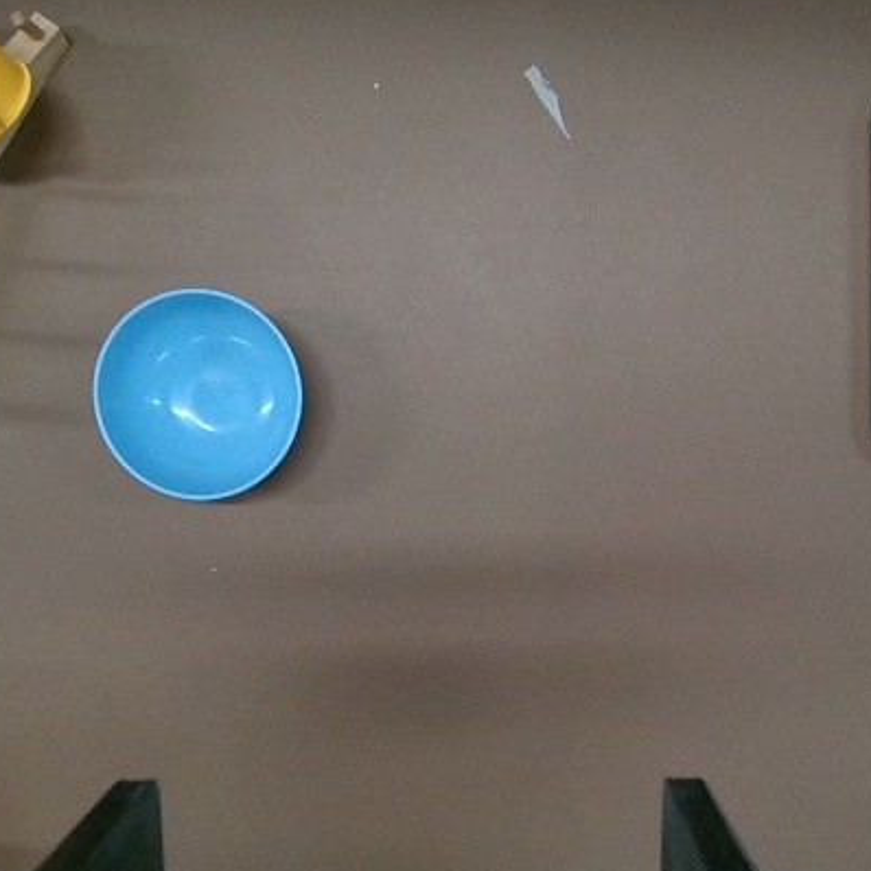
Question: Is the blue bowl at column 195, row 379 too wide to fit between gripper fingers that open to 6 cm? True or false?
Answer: true

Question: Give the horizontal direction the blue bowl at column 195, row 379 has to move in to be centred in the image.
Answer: right

